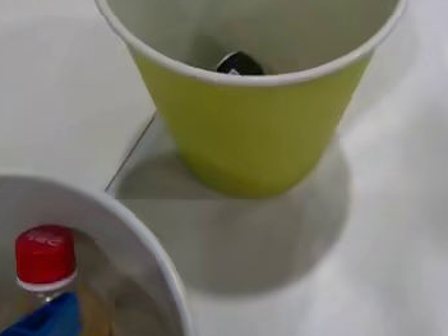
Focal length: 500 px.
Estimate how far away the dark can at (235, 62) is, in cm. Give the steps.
Real span: about 4.4 cm
Endpoints: (219, 61), (261, 65)
Apparent span = sqrt((261 - 219)^2 + (65 - 61)^2) = 42 px
Distance = focal length * real span / apparent span = 500 * 4.4 / 42 = 52.4 cm
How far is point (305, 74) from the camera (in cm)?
28.1
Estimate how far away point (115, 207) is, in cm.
24.1
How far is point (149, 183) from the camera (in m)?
0.495
